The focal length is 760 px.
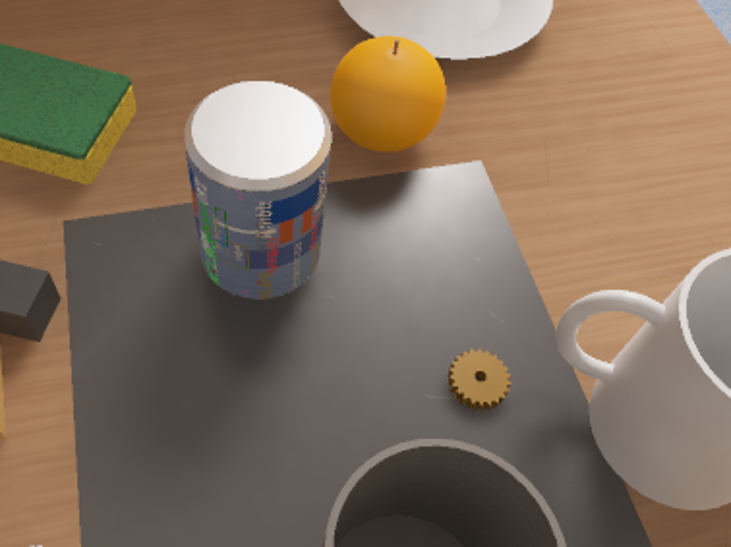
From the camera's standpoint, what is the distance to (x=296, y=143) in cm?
37.0

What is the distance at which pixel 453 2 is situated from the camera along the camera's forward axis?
23.88 inches

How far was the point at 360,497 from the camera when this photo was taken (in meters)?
0.325

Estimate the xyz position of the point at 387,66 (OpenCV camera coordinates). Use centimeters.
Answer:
(1.3, -12.7, 46.6)

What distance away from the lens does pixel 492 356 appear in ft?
1.424

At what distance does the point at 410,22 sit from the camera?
0.589 metres

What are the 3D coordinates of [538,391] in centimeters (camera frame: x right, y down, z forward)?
(9.6, 6.6, 43.5)

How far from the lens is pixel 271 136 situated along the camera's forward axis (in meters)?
0.371

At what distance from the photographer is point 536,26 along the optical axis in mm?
580

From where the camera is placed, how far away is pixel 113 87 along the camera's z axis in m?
0.485

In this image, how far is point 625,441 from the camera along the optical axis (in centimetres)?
39.5

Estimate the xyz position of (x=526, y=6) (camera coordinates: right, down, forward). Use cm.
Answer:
(12.4, -20.7, 59.9)
